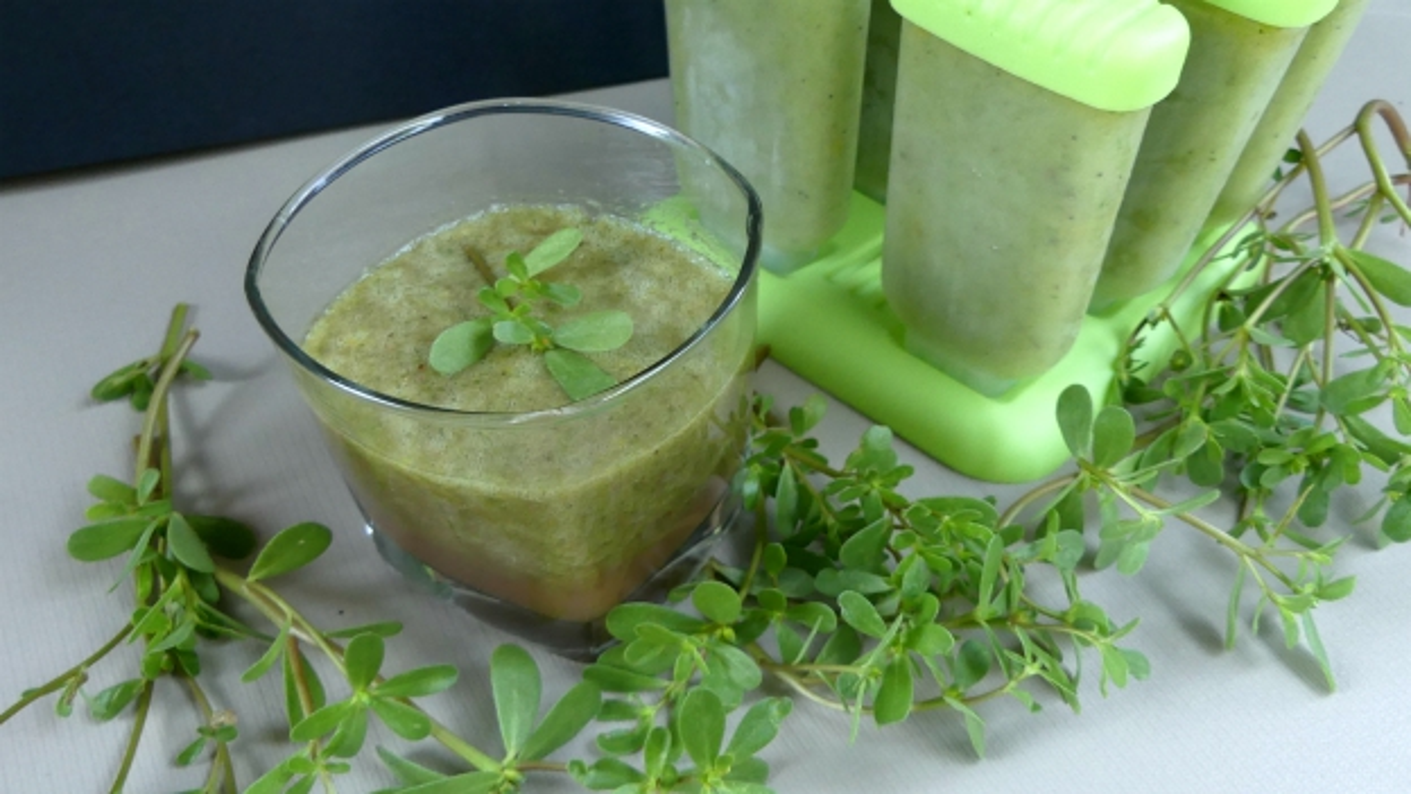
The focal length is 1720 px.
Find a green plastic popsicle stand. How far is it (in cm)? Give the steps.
Position in the image: (919, 394)
Edge pixels: (760, 326), (1163, 363)
Size in the image = sqrt((1163 - 760)**2 + (363 - 326)**2) = 405 px
Actual size ~ 8.2 cm
Distance from the camera = focal length * actual size / size in the image = 1720 * 8.2 / 405 = 34.8 cm
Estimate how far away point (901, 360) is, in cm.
34.7
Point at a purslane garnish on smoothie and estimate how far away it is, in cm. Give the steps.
Position in the image: (532, 326)
Edge pixels: (446, 329), (629, 335)
Size in the image = sqrt((629 - 446)**2 + (335 - 329)**2) = 183 px
Actual size ~ 3.0 cm
Distance from the camera = focal length * actual size / size in the image = 1720 * 3.0 / 183 = 28.2 cm
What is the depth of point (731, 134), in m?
0.34
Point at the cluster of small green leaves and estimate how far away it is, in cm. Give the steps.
Position in the image: (853, 607)
Edge pixels: (586, 675), (1075, 575)
Size in the image = sqrt((1075 - 586)**2 + (675 - 575)**2) = 499 px
Actual size ~ 8.5 cm
Distance from the camera = focal length * actual size / size in the image = 1720 * 8.5 / 499 = 29.3 cm
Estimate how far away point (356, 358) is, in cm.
29.2
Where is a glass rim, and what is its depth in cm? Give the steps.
Position in the image: (462, 116)
Edge pixels: (245, 283), (760, 225)
Size in the image = sqrt((760 - 245)**2 + (283 - 225)**2) = 518 px
Actual size ~ 8.9 cm
Distance from the camera = focal length * actual size / size in the image = 1720 * 8.9 / 518 = 29.6 cm
